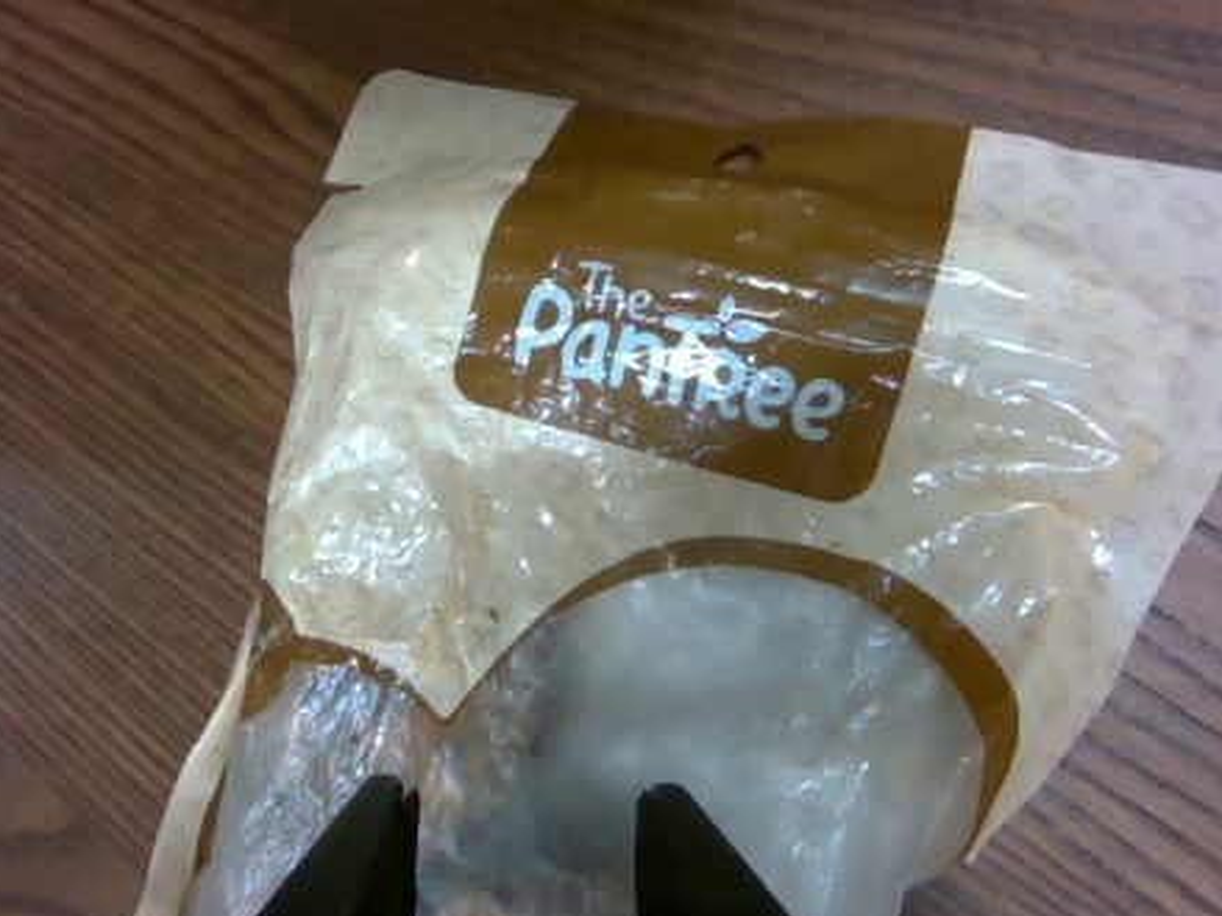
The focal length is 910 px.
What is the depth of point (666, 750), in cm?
13.4
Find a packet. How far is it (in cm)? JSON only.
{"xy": [769, 399], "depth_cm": 14.0}
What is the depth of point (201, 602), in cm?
18.3
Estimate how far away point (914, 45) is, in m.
0.15
